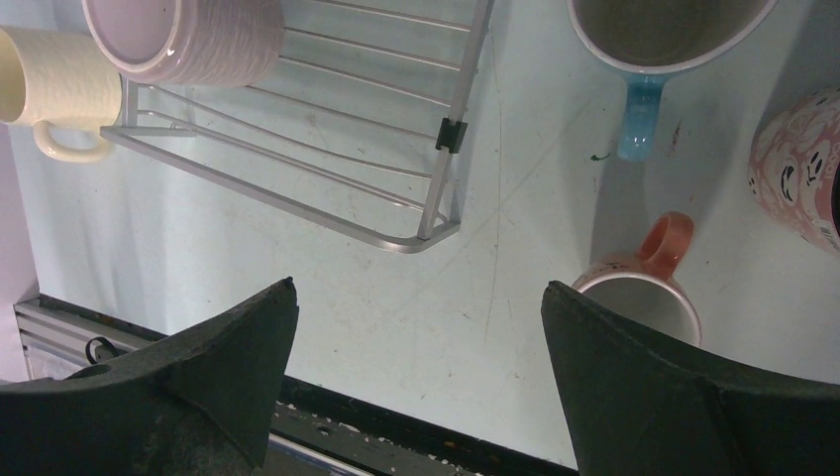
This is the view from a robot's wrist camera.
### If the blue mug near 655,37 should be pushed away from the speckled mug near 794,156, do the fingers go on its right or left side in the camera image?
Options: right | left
right

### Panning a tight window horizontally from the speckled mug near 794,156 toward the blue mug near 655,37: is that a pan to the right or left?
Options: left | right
left

